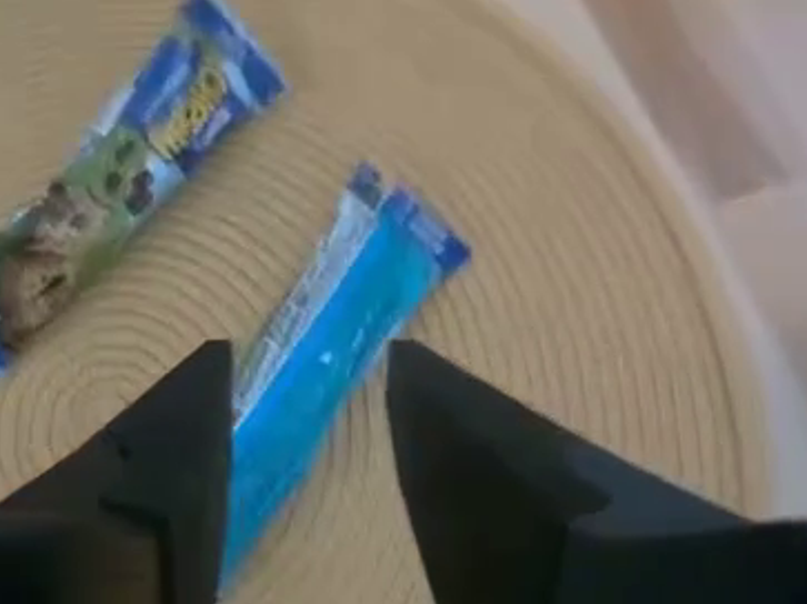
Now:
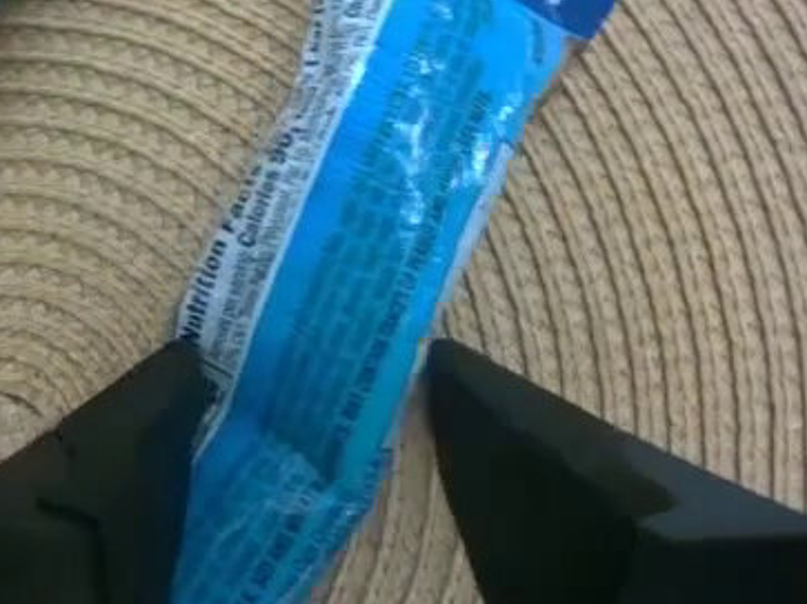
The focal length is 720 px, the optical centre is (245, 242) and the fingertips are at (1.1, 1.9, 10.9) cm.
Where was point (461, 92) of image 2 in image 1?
[391, 286]
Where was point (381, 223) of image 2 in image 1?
[343, 345]
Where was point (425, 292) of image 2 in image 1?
[357, 382]
